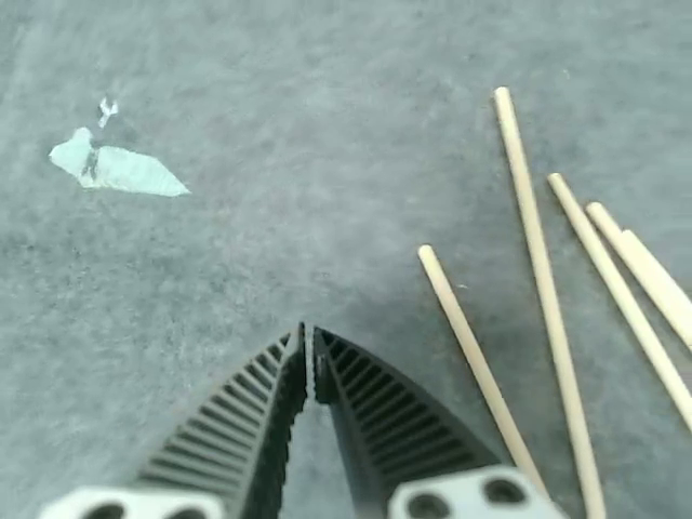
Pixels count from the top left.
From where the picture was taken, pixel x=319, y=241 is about 0.169 m away.
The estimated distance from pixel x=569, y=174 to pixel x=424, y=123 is 0.054 m.
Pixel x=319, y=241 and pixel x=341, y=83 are 0.059 m apart.
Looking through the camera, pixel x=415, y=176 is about 0.174 m away.
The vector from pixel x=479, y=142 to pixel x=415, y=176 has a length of 0.027 m.
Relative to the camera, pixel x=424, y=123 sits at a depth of 0.176 m.
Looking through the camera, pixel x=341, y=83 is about 0.178 m away.
